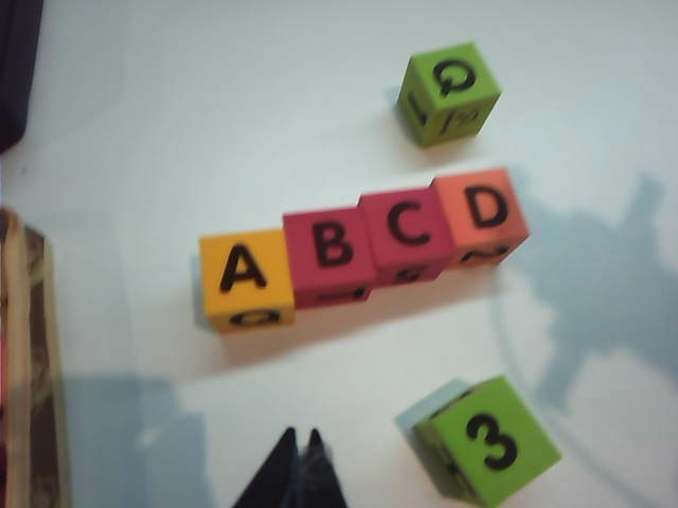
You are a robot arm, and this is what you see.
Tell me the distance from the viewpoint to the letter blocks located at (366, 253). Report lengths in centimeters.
28.9 cm

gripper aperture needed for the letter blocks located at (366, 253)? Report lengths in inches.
1.9 in

